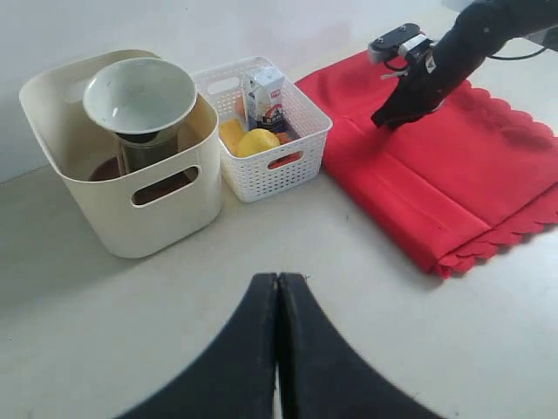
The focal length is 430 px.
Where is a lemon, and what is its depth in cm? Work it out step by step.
Location: (260, 140)
Endpoints: (237, 147), (275, 135)
Apparent span = √((275 - 237)² + (147 - 135)²) = 40 px
True span ≈ 5.4 cm
Depth = focal length × true span / apparent span = 430 × 5.4 / 40 = 58.0 cm
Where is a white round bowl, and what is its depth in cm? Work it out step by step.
Location: (136, 96)
Endpoints: (84, 96), (196, 96)
Apparent span = 196 - 84 = 112 px
True span ≈ 12.8 cm
Depth = focal length × true span / apparent span = 430 × 12.8 / 112 = 49.1 cm
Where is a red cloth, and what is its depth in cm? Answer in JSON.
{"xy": [462, 181], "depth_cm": 59.3}
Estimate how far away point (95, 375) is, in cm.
42.4
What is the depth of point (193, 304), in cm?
47.6
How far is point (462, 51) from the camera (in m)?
0.520
